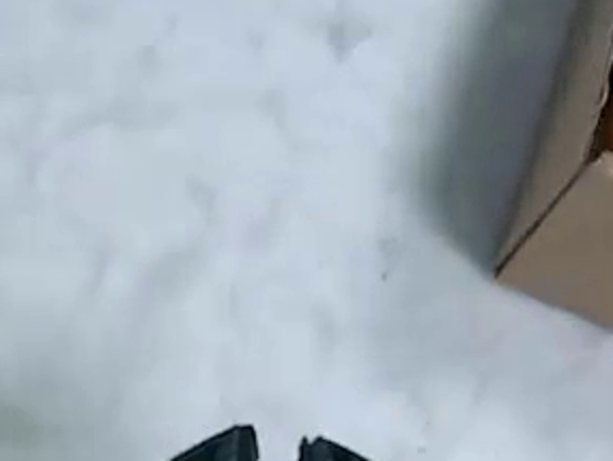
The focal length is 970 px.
greater camera distance (the point at <37, 459>, the point at <551, 98>) - The point at <551, 98>.
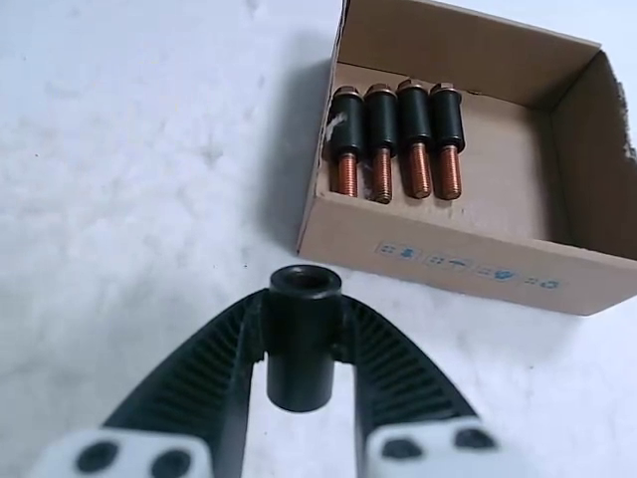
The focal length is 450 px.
greater camera distance (the point at <468, 63>, the point at <227, 422>) - The point at <468, 63>.
